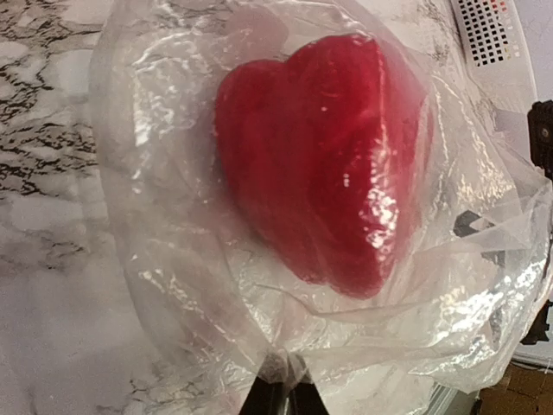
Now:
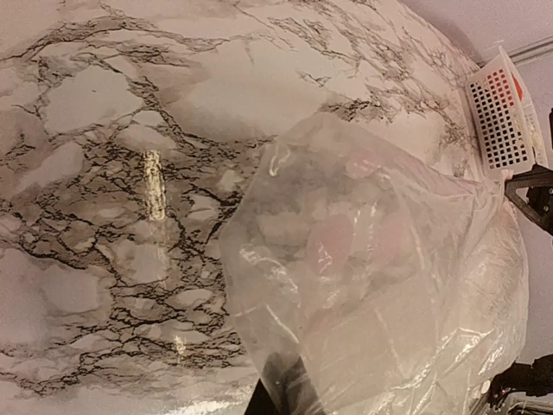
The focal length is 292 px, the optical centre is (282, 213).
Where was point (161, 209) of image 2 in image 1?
out of view
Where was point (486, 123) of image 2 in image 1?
[470, 20]
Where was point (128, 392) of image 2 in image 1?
out of view
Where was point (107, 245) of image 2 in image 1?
out of view
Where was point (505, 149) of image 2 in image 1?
[493, 44]
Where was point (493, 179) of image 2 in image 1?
[479, 78]
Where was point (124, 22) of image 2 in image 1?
out of view
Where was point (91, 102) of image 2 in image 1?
out of view
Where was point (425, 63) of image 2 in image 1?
out of view
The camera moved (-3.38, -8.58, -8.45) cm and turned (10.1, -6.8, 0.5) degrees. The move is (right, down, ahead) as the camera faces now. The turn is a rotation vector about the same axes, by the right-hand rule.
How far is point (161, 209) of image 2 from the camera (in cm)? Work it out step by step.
In image 1: out of view, so can't triangulate
Estimated depth ≈ 15.0 cm
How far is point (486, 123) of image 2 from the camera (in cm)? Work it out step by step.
In image 1: (470, 20)
Lens distortion: too large to triangulate
Estimated depth ≈ 40.7 cm
